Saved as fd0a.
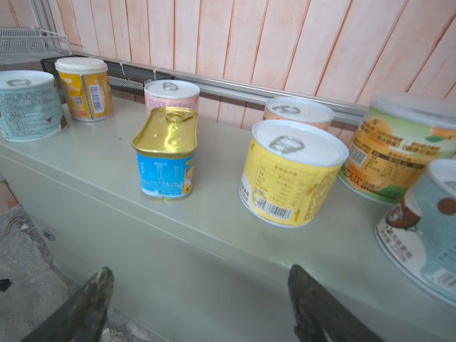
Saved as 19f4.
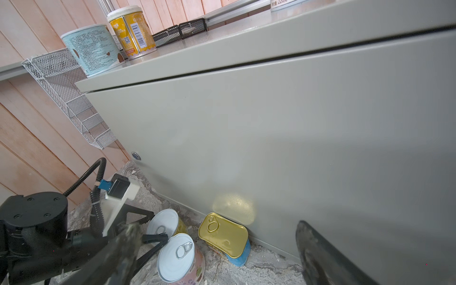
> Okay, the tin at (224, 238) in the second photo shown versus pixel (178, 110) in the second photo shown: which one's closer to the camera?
Pixel (178, 110) in the second photo shown.
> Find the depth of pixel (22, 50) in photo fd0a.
About 0.427 m.
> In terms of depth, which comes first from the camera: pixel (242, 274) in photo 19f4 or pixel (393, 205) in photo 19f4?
Pixel (393, 205) in photo 19f4.
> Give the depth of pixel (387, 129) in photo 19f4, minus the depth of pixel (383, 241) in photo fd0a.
-0.071 m.
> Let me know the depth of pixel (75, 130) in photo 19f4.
About 0.625 m.
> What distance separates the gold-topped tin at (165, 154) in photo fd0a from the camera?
About 0.146 m.
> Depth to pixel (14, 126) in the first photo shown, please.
About 0.190 m.
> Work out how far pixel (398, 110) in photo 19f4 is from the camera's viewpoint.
About 0.095 m.
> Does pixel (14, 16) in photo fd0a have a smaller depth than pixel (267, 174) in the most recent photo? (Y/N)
N.
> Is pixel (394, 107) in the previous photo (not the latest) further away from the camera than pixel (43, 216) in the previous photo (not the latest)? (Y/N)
N.
